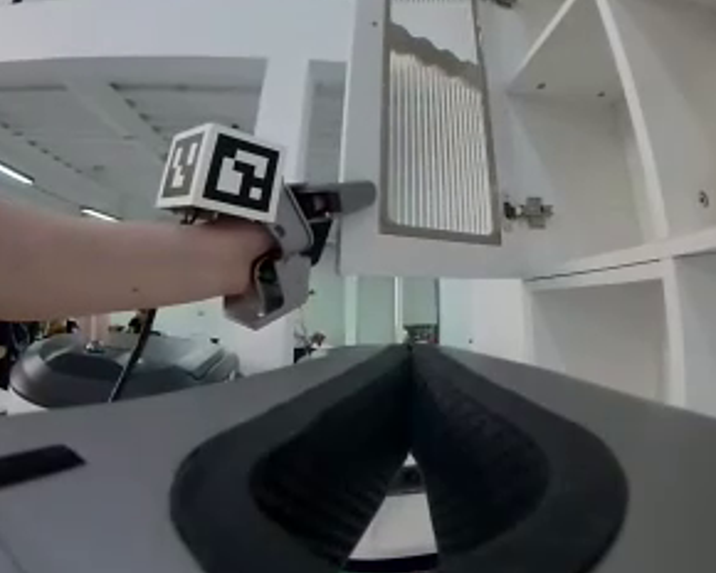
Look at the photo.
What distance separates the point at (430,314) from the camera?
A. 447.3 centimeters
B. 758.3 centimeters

B. 758.3 centimeters

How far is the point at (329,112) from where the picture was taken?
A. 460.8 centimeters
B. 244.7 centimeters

B. 244.7 centimeters

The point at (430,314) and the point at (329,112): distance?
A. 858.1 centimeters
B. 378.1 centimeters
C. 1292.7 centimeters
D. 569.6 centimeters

D. 569.6 centimeters

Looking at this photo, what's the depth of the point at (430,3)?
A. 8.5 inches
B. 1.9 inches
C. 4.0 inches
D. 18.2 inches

D. 18.2 inches

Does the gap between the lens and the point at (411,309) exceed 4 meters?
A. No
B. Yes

B. Yes

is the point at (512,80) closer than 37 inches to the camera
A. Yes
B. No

A. Yes

